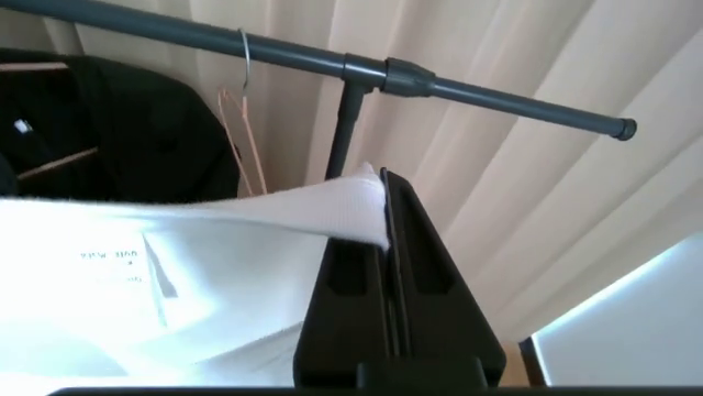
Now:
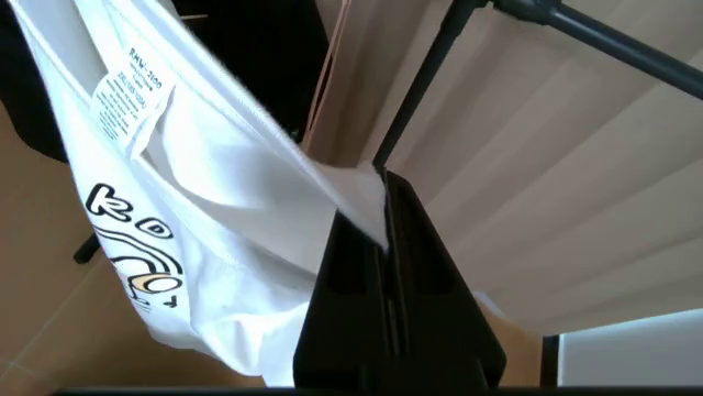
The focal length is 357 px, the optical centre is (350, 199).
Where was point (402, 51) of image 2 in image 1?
[307, 127]
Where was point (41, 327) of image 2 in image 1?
out of view
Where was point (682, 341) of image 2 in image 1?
[628, 306]
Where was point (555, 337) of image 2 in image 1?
[527, 339]
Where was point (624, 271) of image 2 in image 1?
[562, 260]
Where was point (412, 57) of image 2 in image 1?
[318, 131]
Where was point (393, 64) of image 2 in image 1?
[302, 140]
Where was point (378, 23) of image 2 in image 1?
[276, 108]
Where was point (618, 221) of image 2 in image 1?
[542, 220]
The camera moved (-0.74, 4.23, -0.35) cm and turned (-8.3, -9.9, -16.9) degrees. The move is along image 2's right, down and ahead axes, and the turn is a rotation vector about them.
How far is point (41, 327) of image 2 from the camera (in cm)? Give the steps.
Same point in image 1: out of view, so can't triangulate
Depth: about 106.3 cm
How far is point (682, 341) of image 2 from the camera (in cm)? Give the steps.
Same point in image 1: (628, 306)
Lens distortion: small
With the camera's turn undone = (628, 306) rotated by (8.3, 9.9, 16.9) degrees = (680, 357)
Disparity in y = 357 - 341 = 16 px
Pixels from centre = 357 - 199 = 158 px
Depth = (focal length * move down - pixels from centre * move ahead) / disparity = (357 * 4.23 - 158 * (-0.35)) / 16 = (1510.11 - (-55.3)) / 16 = 1565.41 / 16 = 97.8 cm
